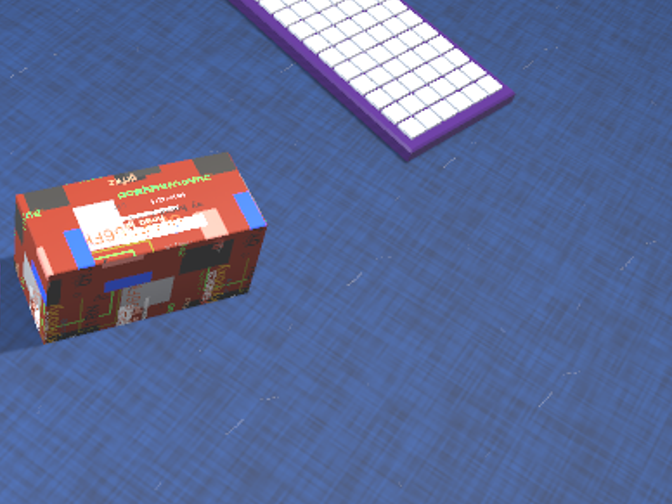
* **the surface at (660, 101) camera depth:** 105.7 cm
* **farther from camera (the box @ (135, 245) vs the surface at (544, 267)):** the surface at (544, 267)
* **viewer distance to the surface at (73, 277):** 71.2 cm
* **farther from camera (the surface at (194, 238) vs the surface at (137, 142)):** the surface at (137, 142)
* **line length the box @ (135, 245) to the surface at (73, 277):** 4.5 cm
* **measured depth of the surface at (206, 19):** 99.3 cm
